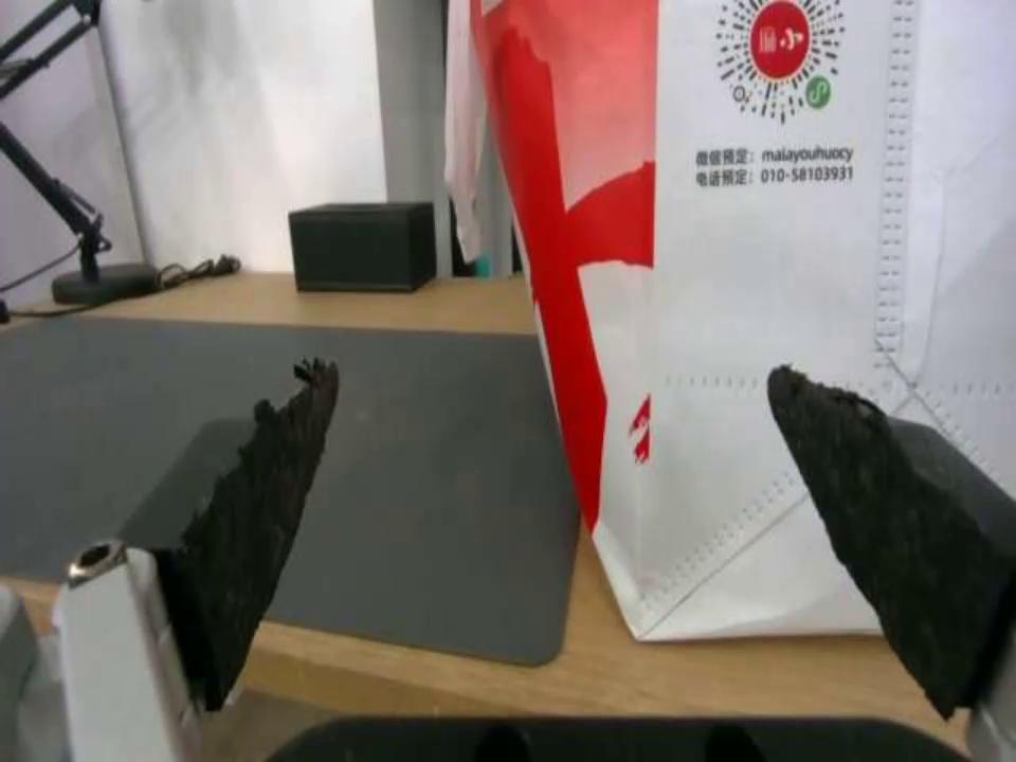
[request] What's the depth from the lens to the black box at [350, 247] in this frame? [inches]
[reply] around 31.3 in
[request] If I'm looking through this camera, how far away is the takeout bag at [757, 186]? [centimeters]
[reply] around 21.3 cm
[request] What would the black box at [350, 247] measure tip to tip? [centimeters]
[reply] around 22.3 cm
